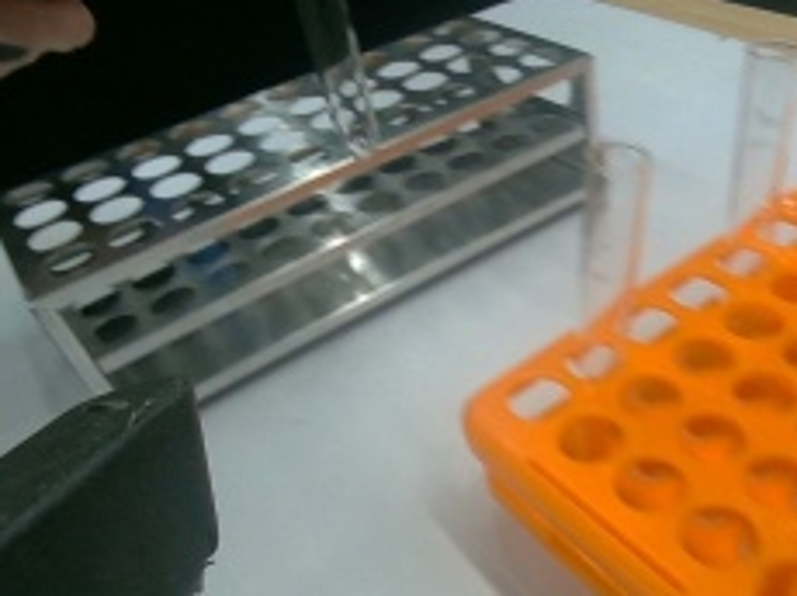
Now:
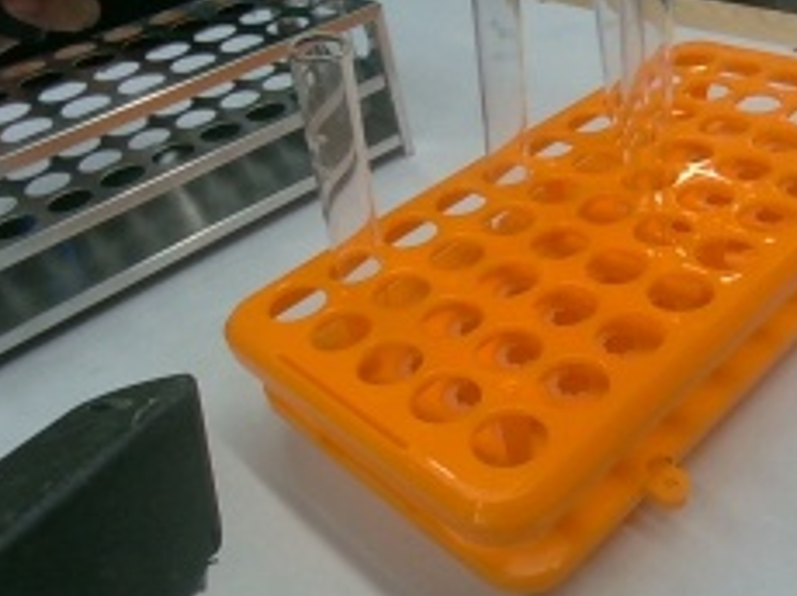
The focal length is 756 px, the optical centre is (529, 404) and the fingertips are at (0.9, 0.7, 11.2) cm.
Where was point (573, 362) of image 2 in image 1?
out of view
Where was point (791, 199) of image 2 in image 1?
out of view
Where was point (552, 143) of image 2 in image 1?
[783, 226]
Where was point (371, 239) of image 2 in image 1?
[604, 329]
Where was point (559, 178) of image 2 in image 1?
out of view
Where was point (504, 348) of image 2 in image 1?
[780, 483]
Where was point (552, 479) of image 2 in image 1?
out of view
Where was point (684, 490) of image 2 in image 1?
out of view
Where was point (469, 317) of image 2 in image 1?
[728, 435]
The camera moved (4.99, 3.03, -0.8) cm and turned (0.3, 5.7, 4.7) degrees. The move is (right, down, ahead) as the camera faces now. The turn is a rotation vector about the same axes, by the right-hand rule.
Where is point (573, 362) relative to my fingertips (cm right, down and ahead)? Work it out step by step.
Same point in image 1: out of view, so can't triangulate
Estimated depth ≈ 19.2 cm
Right of the camera = (x − centre x) × depth / focal length = (573 − 529) × 19.2 / 756 = 1.1 cm
Down from the camera = (y − centre y) × depth / focal length = (362 − 404) × 19.2 / 756 = -1.1 cm
Offset = (right, down, depth) − fingertips = (1.1, -1.1, 19.2) − (0.9, 0.7, 11.2) = (0.2, -1.8, 8.0) cm
Between the fingers? no
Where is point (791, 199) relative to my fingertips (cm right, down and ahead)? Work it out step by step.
Same point in image 1: out of view, so can't triangulate
Estimated depth ≈ 23.2 cm
Right of the camera = (x − centre x) × depth / focal length = (791 − 529) × 23.2 / 756 = 8.0 cm
Down from the camera = (y − centre y) × depth / focal length = (199 − 404) × 23.2 / 756 = -6.3 cm
Offset = (right, down, depth) − fingertips = (8.0, -6.3, 23.2) − (0.9, 0.7, 11.2) = (7.1, -7.0, 12.0) cm
Between the fingers? no
